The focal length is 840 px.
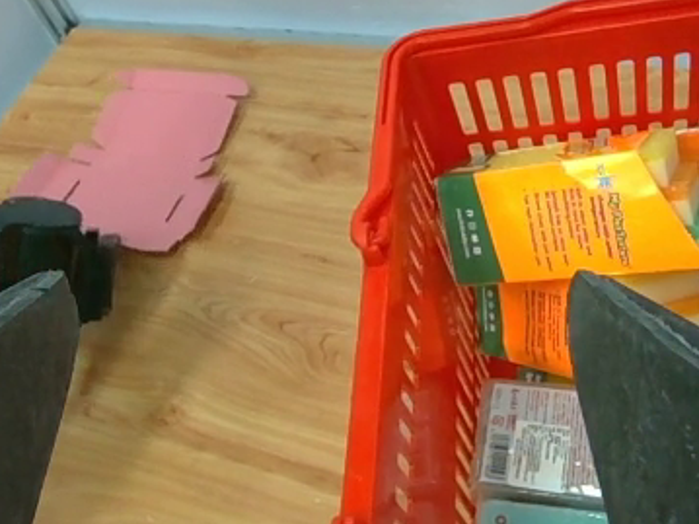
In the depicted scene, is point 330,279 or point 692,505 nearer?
point 692,505

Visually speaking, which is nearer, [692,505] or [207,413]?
[692,505]

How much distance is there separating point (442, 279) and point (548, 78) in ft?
0.435

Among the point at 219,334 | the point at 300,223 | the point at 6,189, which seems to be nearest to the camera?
the point at 219,334

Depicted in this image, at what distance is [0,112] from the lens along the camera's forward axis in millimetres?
1025

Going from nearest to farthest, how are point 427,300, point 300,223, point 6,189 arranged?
point 427,300, point 300,223, point 6,189

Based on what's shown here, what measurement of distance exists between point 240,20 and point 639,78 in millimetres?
575

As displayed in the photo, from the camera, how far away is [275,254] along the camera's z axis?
0.734m

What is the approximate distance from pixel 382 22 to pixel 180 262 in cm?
33.3

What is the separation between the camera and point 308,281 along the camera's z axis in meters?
0.708

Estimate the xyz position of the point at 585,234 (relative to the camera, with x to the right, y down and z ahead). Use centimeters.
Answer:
(12.5, -1.5, 45.1)

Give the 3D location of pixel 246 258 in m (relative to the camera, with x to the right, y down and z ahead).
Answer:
(-0.092, -0.004, 0.741)

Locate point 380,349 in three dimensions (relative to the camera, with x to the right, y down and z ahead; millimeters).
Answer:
(13, 39, 379)

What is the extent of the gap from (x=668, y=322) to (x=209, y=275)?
64.5cm

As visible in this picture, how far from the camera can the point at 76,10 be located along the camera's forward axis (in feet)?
3.468

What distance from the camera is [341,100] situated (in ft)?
2.708

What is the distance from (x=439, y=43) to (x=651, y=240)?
159 mm

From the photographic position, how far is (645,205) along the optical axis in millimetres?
432

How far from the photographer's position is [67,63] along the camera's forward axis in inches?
39.14

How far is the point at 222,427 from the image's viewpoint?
2.131 feet

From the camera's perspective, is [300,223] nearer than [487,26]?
No

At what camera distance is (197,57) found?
3.043ft

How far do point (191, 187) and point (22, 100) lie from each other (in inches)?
12.38
